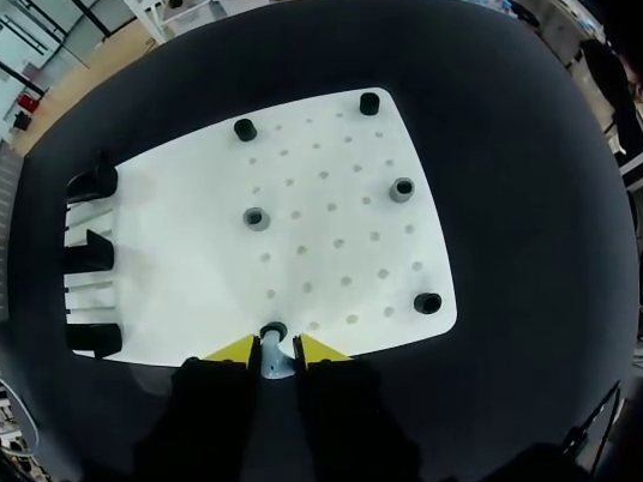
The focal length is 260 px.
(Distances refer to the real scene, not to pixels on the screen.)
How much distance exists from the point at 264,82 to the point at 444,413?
0.851ft

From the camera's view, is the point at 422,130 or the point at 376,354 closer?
the point at 376,354

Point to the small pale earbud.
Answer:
(275, 355)

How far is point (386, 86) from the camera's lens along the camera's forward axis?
0.16 m

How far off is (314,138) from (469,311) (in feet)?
0.45

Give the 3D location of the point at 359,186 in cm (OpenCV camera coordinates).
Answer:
(2.1, -3.0, 13.9)

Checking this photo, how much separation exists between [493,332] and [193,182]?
0.699 ft

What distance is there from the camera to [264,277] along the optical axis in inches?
5.23

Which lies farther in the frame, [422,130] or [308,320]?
[422,130]

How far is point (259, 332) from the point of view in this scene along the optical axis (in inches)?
4.83

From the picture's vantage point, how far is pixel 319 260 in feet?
0.44

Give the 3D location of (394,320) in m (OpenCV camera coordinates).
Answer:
(0.039, 0.041, 0.126)

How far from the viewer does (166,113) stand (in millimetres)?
165

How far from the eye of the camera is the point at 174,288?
0.13 meters

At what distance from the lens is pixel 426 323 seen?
124mm

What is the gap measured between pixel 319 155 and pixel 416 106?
0.08 meters

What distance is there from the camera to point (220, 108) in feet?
0.53

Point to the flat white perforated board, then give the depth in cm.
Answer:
[314, 232], 13.6 cm
